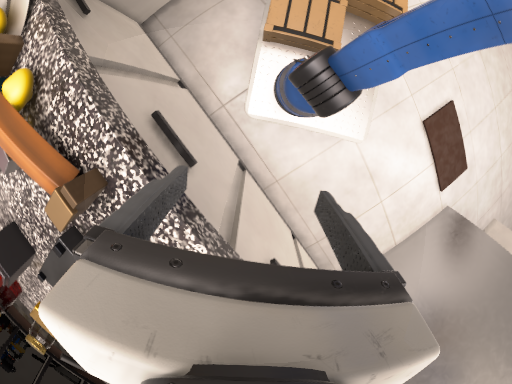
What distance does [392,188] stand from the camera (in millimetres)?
1218

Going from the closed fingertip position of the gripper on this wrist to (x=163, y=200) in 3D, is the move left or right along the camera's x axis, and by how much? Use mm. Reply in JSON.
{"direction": "left", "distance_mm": 63}

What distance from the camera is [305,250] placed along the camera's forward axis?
133.8 cm

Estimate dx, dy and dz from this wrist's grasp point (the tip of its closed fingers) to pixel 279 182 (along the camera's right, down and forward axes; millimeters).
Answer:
(133, -50, 995)

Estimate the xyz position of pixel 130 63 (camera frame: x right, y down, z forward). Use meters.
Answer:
(-0.370, -0.379, 0.492)

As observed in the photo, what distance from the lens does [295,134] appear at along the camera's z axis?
1104 mm

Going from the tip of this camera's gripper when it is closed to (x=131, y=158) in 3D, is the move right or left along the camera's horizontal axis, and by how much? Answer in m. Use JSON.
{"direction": "left", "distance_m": 0.131}

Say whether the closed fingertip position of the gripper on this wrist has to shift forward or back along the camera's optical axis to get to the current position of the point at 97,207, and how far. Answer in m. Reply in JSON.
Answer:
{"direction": "forward", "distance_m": 0.020}

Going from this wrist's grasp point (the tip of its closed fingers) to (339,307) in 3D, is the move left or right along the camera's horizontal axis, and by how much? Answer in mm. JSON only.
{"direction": "right", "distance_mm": 30}

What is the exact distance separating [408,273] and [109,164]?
1612 mm

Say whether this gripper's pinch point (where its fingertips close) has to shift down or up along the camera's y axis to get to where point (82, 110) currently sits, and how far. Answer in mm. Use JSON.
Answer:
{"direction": "up", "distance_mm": 91}

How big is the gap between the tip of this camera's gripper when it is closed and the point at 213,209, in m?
0.32

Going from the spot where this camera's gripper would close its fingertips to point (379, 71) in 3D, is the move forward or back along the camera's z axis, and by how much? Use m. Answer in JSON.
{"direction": "forward", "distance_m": 0.089}

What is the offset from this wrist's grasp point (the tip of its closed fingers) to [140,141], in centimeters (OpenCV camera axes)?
(-13.9, -6.0, 2.9)

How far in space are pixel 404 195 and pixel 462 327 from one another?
0.93 metres

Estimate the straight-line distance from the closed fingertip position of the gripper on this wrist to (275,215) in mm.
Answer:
900

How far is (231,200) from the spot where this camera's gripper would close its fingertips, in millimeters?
526

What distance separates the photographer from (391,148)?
1122 millimetres

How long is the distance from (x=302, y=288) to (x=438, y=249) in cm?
164.1

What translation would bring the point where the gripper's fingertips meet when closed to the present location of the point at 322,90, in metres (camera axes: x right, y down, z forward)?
(0.148, -0.220, 0.219)
